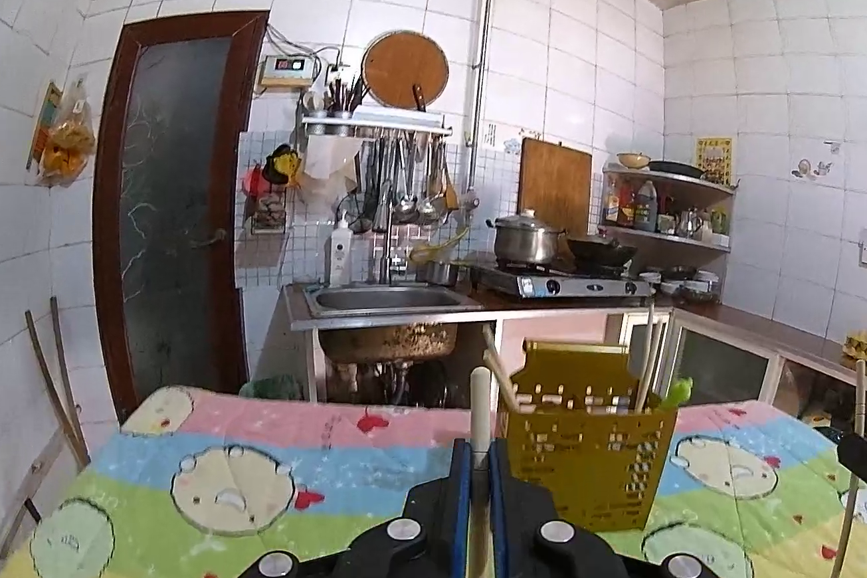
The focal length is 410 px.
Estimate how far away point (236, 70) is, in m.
1.073
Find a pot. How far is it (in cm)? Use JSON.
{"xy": [521, 240], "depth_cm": 145.3}
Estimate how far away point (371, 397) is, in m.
1.569
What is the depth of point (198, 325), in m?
1.336
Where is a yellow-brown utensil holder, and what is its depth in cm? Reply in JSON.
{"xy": [577, 438], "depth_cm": 32.3}
